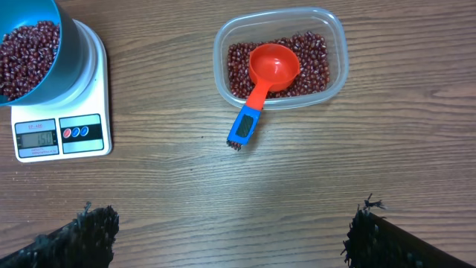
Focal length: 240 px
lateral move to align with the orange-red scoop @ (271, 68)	4.7 cm right
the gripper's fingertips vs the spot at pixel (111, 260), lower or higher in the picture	higher
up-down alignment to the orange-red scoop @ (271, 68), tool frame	1.3 cm up
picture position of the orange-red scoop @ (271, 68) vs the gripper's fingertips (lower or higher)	higher
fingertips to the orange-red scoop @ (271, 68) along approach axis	26.8 cm
